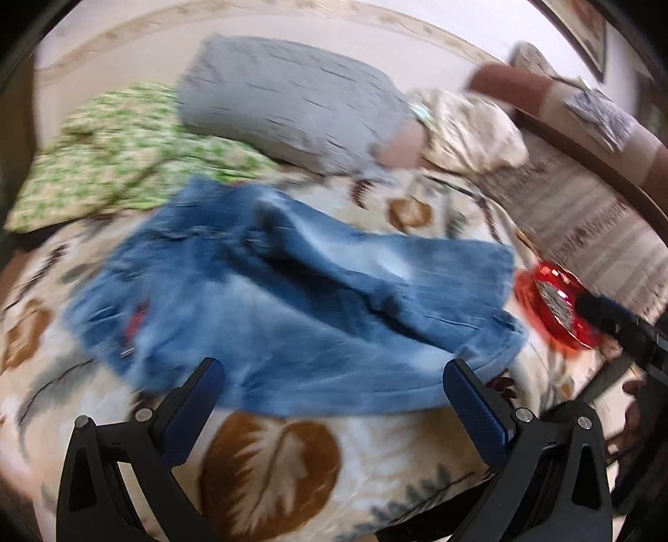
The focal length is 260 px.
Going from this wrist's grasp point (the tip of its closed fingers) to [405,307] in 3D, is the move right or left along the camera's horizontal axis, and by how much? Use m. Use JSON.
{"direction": "right", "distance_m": 0.076}

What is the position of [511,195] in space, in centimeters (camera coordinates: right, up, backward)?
(51.6, 26.5, -57.9)

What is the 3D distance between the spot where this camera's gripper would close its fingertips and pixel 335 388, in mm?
83

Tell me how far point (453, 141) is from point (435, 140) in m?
0.061

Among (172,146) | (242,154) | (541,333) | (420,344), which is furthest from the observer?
(242,154)

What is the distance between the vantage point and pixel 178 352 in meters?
0.207

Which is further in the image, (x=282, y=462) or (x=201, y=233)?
(x=201, y=233)

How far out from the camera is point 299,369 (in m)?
0.207

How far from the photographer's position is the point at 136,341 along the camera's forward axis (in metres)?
0.192

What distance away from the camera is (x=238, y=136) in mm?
468

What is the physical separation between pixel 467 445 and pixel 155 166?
0.660 meters

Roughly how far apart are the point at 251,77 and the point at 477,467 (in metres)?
0.790

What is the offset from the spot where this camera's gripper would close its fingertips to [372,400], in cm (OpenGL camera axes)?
(3.2, -5.9, -6.3)

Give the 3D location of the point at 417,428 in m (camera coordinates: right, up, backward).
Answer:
(0.080, -0.135, -0.208)

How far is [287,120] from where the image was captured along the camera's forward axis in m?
0.450

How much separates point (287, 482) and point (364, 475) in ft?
0.214

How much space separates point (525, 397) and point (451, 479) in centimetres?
14.8

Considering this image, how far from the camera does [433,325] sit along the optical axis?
0.865 feet

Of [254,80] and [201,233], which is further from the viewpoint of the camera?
[254,80]

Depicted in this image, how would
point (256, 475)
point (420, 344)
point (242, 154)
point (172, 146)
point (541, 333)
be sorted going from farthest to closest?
point (242, 154) > point (172, 146) > point (541, 333) > point (420, 344) > point (256, 475)

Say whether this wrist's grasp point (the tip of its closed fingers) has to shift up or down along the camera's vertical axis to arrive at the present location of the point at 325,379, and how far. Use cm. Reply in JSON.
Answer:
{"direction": "down", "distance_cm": 4.1}

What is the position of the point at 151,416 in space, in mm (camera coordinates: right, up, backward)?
(-62, -44, -62)

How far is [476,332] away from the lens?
27.4cm

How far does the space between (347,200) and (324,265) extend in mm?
272

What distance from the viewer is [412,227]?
1.471ft

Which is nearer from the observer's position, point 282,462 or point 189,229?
point 282,462

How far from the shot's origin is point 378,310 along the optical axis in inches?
10.68
